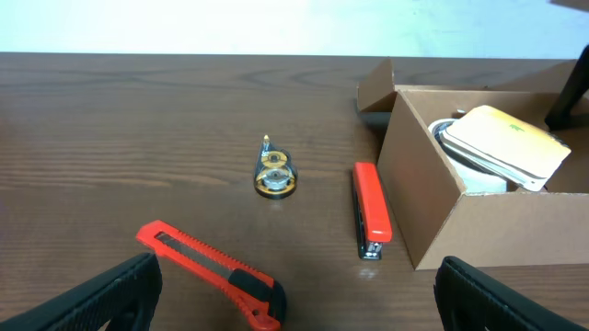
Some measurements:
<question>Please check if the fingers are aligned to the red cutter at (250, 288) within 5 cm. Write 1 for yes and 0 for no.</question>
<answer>0</answer>
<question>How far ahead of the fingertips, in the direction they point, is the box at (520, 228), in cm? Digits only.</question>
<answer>10.6</answer>
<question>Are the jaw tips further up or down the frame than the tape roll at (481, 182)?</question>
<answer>down</answer>
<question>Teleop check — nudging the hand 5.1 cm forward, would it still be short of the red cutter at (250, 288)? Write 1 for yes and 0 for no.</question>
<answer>1</answer>
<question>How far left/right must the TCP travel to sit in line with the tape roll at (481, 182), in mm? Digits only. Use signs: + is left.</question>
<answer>-140</answer>
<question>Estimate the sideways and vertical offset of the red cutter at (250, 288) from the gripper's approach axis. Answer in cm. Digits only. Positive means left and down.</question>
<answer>(3.5, 10.9)</answer>
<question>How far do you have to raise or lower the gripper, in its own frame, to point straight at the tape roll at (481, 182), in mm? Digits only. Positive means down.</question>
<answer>38</answer>
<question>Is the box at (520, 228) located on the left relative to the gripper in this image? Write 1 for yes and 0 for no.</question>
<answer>0</answer>
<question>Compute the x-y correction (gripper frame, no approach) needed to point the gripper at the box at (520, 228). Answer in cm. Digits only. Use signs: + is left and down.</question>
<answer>(-16.6, 6.6)</answer>
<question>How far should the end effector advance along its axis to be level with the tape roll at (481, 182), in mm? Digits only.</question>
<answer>127</answer>
